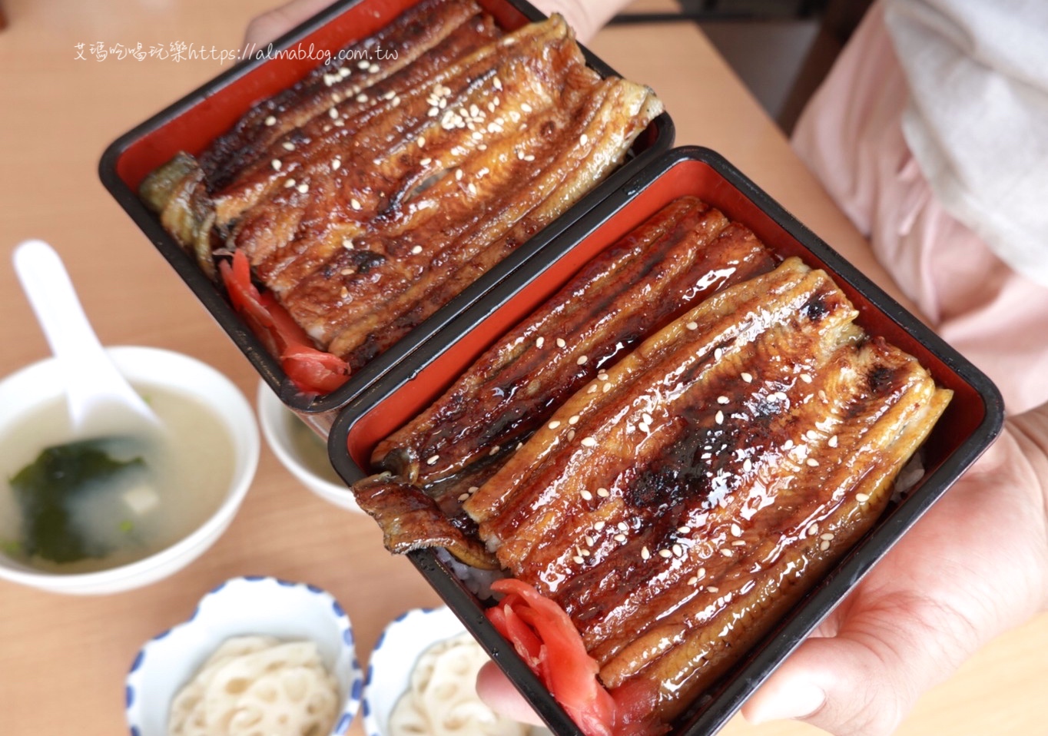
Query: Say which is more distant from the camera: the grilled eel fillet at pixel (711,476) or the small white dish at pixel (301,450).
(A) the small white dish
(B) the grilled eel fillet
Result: (A)
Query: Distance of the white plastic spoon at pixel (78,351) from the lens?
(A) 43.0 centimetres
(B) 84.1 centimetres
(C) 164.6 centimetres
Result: (A)
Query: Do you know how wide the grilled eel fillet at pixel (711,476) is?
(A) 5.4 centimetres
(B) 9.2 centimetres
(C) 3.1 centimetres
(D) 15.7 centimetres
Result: (B)
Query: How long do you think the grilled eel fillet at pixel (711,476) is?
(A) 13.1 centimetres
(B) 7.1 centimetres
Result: (A)
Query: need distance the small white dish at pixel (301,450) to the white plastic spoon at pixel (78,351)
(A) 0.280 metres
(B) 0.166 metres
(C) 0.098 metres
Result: (C)
